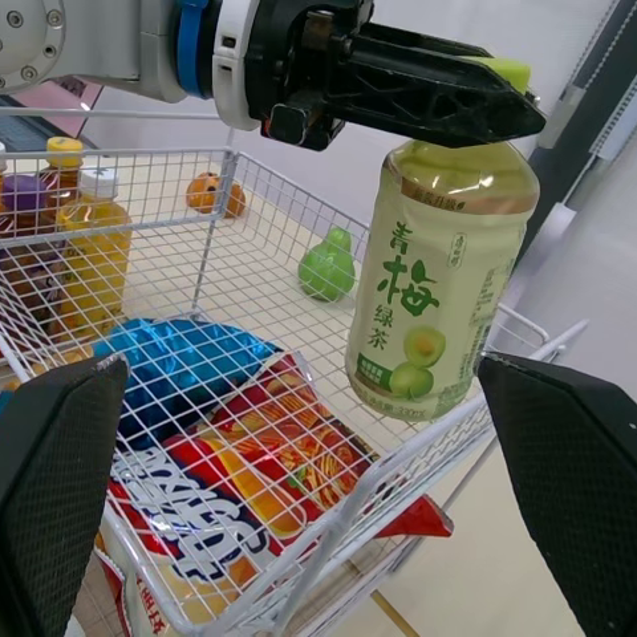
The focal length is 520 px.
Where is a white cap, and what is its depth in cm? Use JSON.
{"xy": [97, 182], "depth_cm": 39.2}
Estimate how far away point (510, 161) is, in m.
0.181
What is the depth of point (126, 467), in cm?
27.3
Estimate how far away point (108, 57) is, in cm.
20.1
